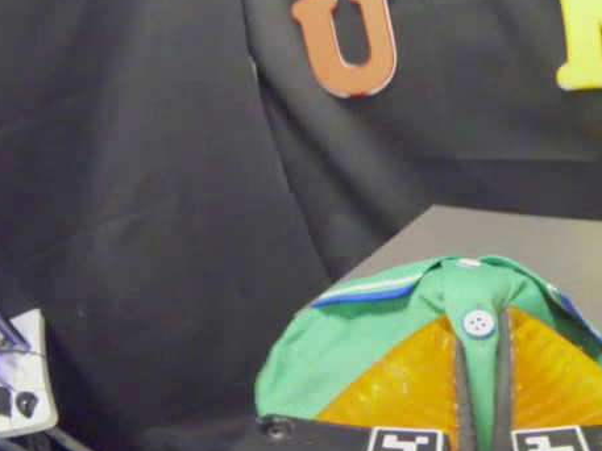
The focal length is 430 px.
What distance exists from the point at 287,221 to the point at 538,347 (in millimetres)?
1163

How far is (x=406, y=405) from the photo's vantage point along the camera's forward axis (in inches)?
3.76

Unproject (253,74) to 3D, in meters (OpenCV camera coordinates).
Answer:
(-0.156, -0.453, 1.104)

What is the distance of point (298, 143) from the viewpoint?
121.7 centimetres

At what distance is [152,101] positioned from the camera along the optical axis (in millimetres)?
978

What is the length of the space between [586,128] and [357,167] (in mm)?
599

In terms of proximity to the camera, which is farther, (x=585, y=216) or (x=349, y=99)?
(x=349, y=99)

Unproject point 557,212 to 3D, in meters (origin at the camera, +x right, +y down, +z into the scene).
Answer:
(0.541, -0.019, 0.787)

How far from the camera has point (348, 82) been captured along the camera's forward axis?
980 mm

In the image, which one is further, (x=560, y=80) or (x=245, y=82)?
(x=245, y=82)

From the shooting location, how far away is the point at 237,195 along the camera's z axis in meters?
1.165

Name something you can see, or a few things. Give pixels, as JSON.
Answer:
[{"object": "green garment", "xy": [373, 329]}, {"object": "white stand", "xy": [25, 379]}]

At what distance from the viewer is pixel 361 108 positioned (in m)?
1.001

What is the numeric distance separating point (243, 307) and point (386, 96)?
2.585ft

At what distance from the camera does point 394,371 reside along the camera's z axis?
11.3 cm

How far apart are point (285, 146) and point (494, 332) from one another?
1.157 meters

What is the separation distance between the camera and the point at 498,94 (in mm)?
722

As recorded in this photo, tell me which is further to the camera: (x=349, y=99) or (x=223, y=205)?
(x=223, y=205)
